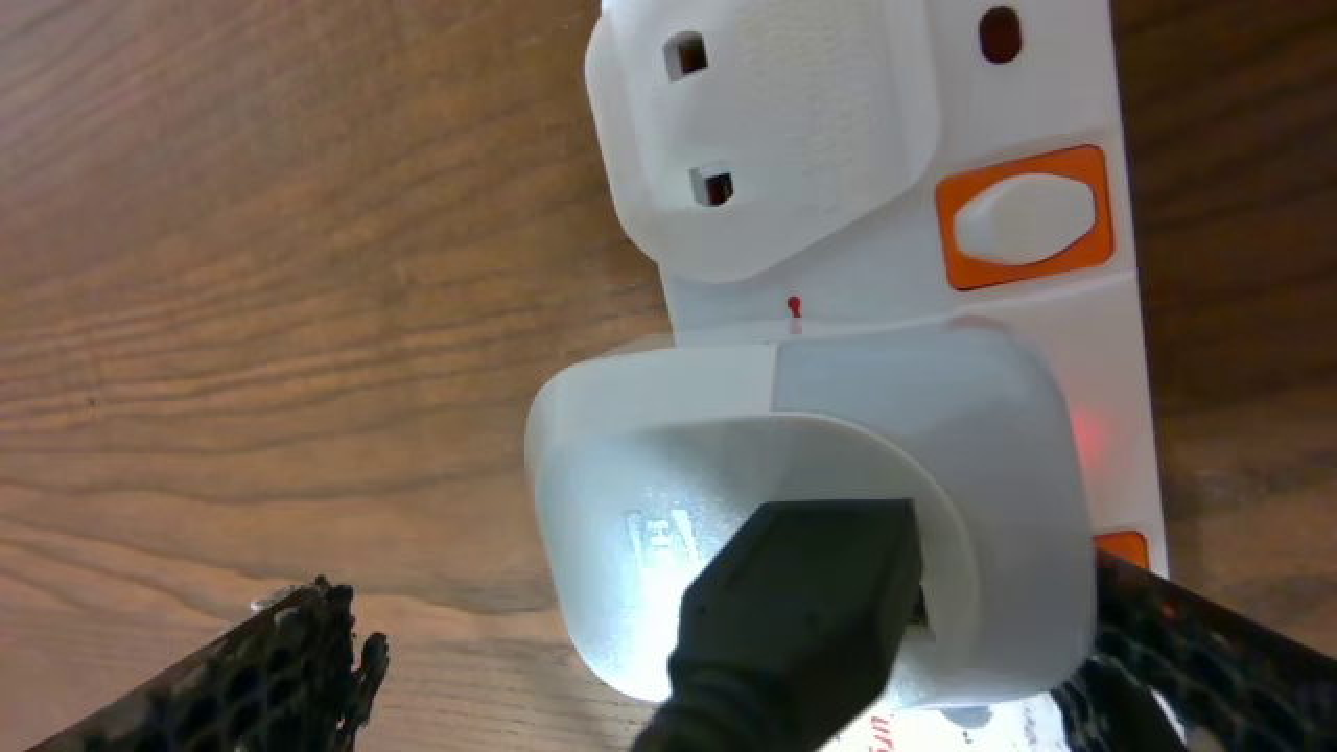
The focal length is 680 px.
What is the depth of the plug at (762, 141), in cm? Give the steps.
Real size ~ 4.7 cm
Edge pixels: (600, 141), (936, 141)
Size in the image = 936 - 600 = 336 px
Depth = focal length * real size / size in the image = 680 * 4.7 / 336 = 9.5 cm
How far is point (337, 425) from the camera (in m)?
0.19
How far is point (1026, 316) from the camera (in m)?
0.09
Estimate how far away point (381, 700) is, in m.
0.21
